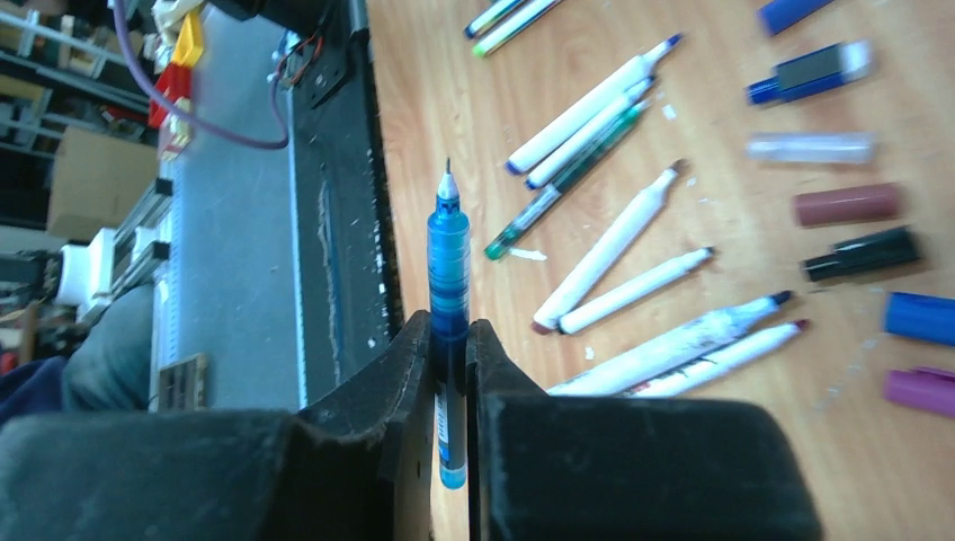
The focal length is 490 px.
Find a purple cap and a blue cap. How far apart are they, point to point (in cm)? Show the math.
Purple cap: at (920, 388), depth ≈ 15.6 cm
Blue cap: at (920, 315), depth ≈ 15.5 cm
Gap in the image plane ≈ 2.4 cm
Depth gap = 15.6 − 15.5 = 0.1 cm
Distance = √(gap in the image plane² + depth gap²) = √(2.4² + 0.1²) = 2.4 cm
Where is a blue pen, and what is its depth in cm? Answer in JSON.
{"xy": [448, 225], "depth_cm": 10.6}
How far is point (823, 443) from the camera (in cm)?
17.8
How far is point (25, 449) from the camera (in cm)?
3.3
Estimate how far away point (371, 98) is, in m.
0.43
